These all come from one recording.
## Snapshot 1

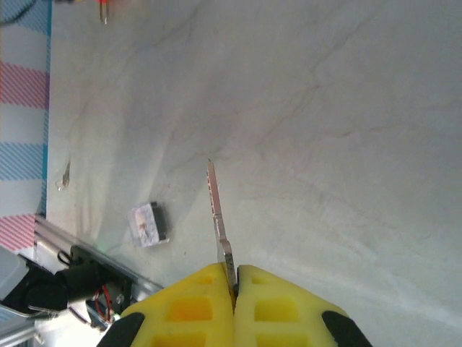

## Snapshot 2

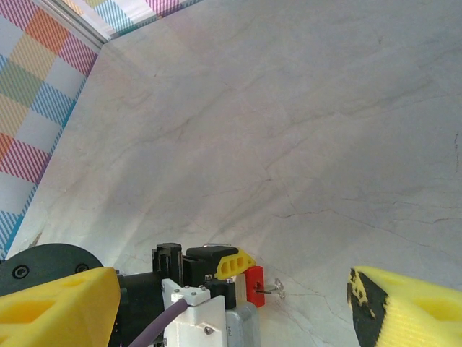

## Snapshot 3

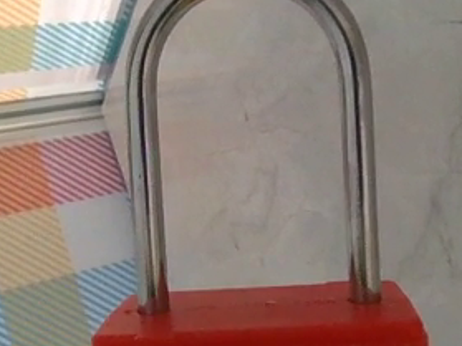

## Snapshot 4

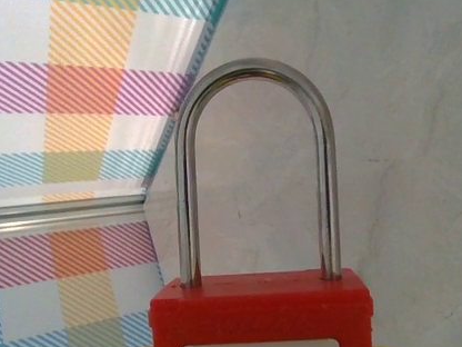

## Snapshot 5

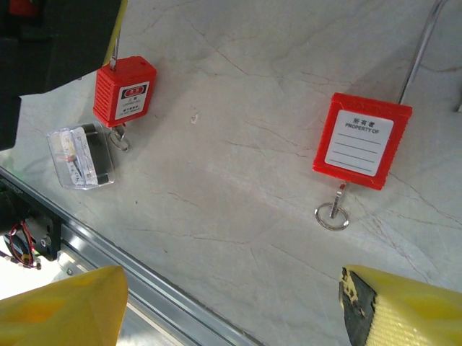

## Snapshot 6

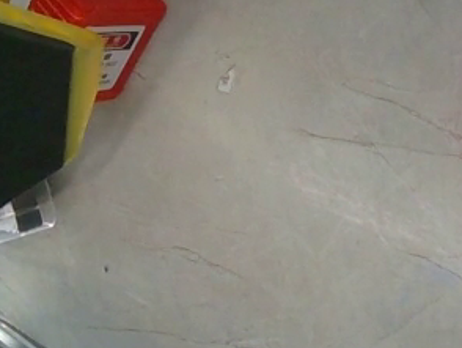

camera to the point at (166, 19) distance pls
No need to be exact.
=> I'd say 0.22 m.
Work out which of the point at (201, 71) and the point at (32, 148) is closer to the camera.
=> Should be the point at (32, 148).
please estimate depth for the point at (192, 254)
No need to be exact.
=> I'd say 0.24 m.
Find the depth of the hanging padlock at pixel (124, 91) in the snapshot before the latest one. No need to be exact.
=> It's 0.20 m away.
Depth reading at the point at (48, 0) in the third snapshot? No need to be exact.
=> It's 0.64 m away.
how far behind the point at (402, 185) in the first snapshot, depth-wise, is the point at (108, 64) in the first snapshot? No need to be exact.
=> Estimated 0.26 m.
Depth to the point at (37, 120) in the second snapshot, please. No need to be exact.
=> Approximately 0.75 m.
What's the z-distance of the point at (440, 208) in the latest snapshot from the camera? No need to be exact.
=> Depth: 0.18 m.
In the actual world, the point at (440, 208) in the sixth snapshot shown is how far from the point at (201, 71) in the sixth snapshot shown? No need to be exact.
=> About 0.09 m.
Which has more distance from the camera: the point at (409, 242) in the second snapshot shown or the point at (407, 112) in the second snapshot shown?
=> The point at (407, 112) in the second snapshot shown, by depth.
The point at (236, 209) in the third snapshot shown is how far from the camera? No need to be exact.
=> Looks like 0.53 m.
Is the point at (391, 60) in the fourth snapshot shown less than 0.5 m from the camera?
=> yep
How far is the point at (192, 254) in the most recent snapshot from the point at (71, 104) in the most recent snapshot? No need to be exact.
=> approx 0.09 m
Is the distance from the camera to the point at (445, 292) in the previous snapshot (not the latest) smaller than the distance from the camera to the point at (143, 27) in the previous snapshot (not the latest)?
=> yep
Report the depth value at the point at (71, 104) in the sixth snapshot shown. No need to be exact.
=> Roughly 0.17 m from the viewpoint.
